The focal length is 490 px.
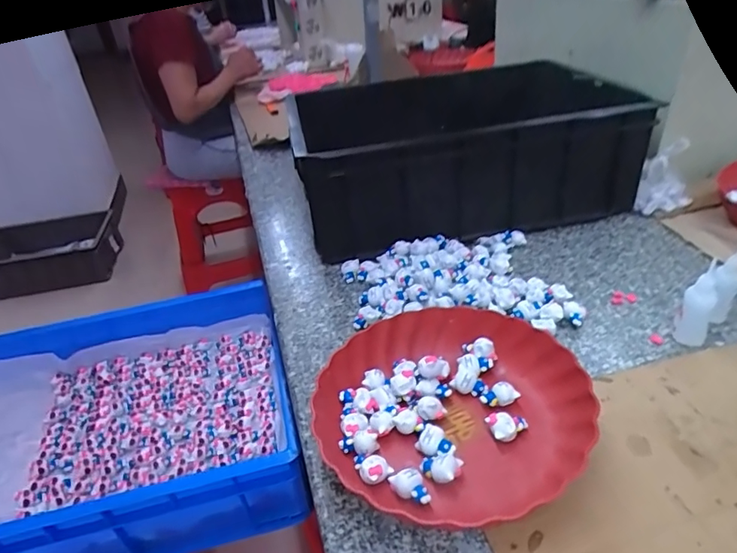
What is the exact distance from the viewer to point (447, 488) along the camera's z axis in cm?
41.4

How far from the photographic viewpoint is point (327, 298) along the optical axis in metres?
0.661

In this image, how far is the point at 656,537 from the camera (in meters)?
0.369

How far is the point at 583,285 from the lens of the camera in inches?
24.84

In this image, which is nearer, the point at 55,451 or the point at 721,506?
the point at 721,506

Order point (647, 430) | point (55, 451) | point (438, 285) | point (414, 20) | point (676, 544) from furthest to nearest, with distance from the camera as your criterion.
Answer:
point (414, 20)
point (55, 451)
point (438, 285)
point (647, 430)
point (676, 544)

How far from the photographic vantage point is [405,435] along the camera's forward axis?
0.457 metres

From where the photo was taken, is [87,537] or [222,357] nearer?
[87,537]

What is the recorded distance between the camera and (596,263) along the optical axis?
2.200ft

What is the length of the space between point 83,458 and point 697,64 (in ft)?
3.429

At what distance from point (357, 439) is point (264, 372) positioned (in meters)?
0.433

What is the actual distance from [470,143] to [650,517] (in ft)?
1.471

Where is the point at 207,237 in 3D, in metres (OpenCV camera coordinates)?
(-0.804, -0.198, 2.465)

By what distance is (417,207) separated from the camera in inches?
27.84

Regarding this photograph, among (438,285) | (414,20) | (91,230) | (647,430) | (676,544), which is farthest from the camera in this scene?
(91,230)

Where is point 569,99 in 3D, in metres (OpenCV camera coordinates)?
(0.341, -0.300, 0.835)

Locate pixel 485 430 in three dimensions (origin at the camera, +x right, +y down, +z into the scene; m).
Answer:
(0.107, 0.142, 0.452)

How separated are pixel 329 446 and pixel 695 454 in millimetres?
314

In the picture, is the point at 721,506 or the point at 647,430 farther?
the point at 647,430

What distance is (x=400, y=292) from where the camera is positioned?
24.49 inches

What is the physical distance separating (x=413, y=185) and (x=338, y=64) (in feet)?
3.330

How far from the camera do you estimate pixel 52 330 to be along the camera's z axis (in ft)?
2.877

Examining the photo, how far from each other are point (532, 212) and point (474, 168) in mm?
122
